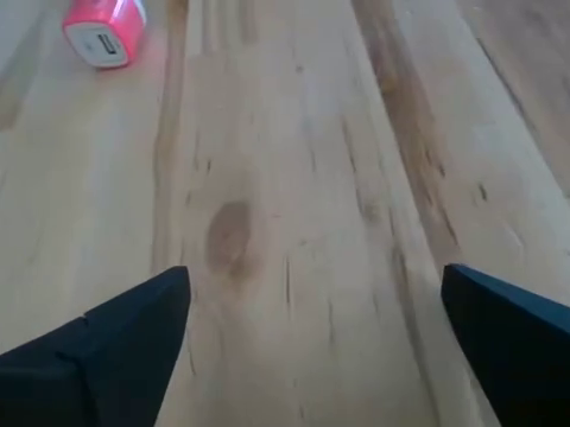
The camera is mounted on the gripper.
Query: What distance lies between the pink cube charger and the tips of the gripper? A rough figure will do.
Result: 16 cm
